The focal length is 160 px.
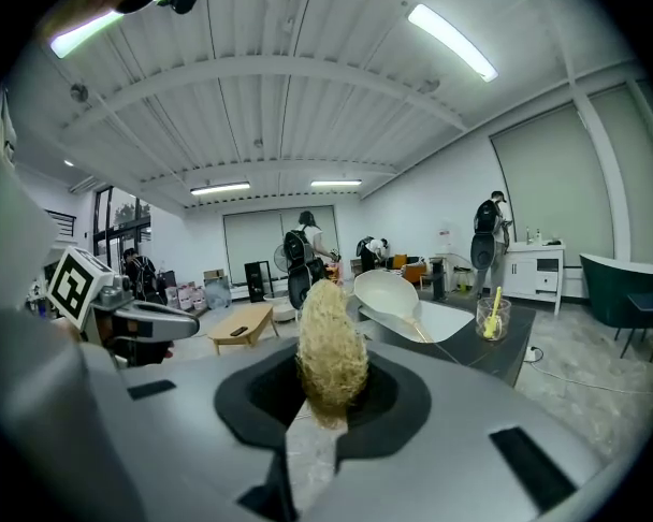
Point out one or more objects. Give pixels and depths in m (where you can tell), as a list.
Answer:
- pan (386, 295): 0.795 m
- scrubber (331, 353)

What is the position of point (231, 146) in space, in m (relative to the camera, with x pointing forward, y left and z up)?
(1.965, 1.456, 1.742)

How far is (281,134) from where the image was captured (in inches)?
77.87

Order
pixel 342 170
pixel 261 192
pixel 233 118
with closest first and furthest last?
pixel 233 118
pixel 342 170
pixel 261 192

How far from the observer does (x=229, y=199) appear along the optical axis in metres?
3.920

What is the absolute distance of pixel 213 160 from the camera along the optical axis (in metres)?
2.155

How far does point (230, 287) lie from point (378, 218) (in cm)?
475.6

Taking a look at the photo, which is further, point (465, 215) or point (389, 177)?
point (389, 177)

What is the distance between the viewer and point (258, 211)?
175.70 inches

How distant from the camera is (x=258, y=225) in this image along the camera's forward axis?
14.732 ft

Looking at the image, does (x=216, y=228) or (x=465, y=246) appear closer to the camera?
(x=465, y=246)

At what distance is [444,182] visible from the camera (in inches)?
97.88

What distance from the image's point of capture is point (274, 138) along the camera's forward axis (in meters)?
2.023

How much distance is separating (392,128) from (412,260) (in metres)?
2.774

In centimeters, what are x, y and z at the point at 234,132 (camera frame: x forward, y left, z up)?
(170.4, 126.7, 176.0)

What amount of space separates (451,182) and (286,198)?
4.150 metres

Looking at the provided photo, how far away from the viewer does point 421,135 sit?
2166 mm

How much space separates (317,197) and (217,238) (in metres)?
3.201
